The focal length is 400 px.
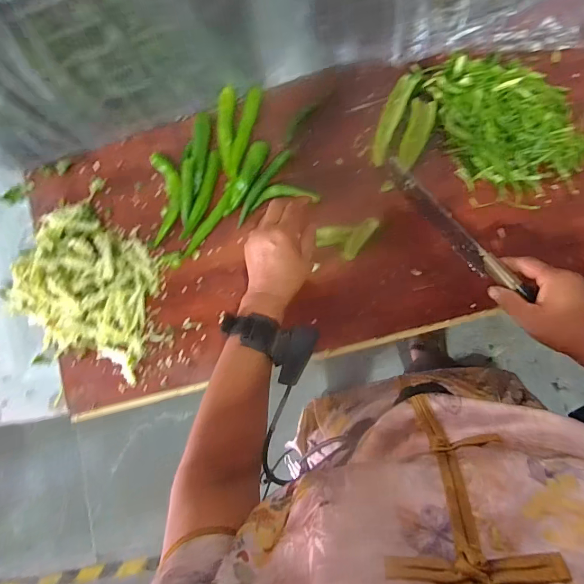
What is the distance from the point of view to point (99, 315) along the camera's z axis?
58.2cm

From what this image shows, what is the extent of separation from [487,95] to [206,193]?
396 millimetres

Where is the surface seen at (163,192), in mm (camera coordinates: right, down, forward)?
(-195, -151, 610)

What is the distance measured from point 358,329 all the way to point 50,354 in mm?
463

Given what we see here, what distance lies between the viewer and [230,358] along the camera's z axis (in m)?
0.412

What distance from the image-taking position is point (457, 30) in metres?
0.532

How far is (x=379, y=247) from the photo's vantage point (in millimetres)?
542

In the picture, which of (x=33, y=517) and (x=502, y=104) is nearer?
(x=502, y=104)

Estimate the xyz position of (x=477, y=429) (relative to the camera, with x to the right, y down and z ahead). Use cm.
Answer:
(14.5, 10.7, 30.3)

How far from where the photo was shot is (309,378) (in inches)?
49.19

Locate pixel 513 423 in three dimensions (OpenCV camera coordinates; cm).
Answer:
(16.8, 10.0, 29.3)

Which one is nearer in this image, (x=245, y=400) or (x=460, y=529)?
(x=460, y=529)

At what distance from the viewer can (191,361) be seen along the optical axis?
0.576 m

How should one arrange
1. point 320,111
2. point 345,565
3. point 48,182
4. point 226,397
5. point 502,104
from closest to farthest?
point 345,565 → point 226,397 → point 502,104 → point 320,111 → point 48,182

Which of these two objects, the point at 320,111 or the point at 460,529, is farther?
the point at 320,111

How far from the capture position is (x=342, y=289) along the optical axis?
1.819 ft

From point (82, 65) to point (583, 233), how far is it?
0.652 metres

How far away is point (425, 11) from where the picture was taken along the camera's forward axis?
50.6cm

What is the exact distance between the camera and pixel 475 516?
8.94 inches

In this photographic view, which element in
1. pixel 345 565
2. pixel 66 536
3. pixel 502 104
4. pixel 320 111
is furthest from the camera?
pixel 66 536

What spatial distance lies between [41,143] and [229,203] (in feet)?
0.925

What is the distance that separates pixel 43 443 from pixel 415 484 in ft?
4.834

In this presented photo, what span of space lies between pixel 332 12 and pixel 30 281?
55.6 cm
